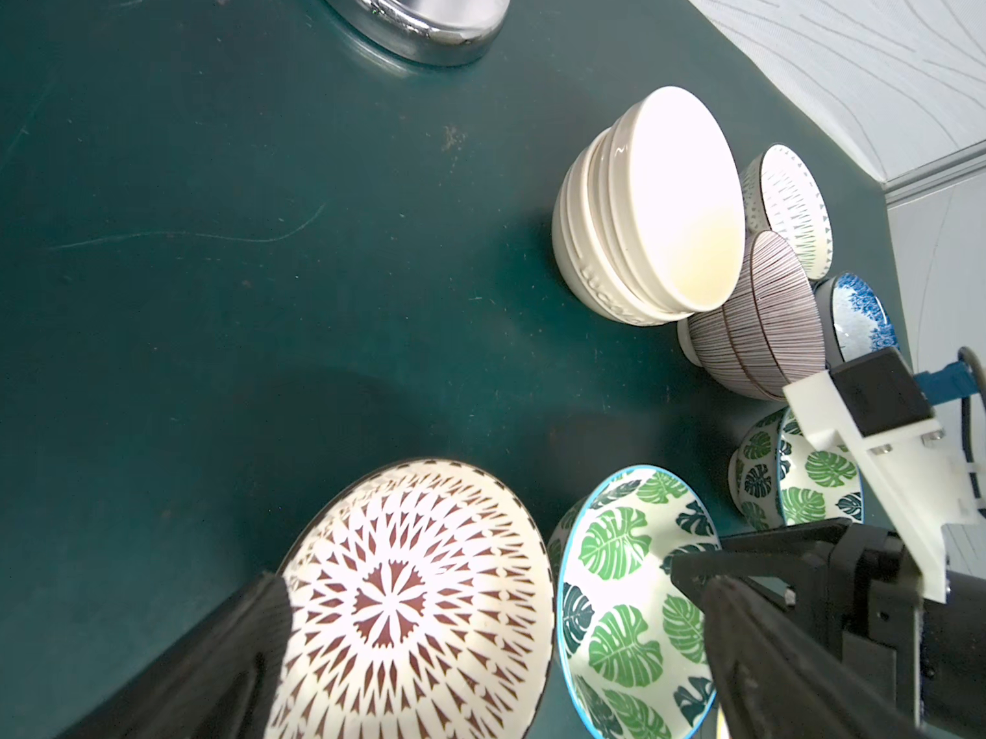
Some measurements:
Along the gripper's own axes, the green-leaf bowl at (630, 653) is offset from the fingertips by 7.5cm right, 16.1cm down and 8.6cm forward.
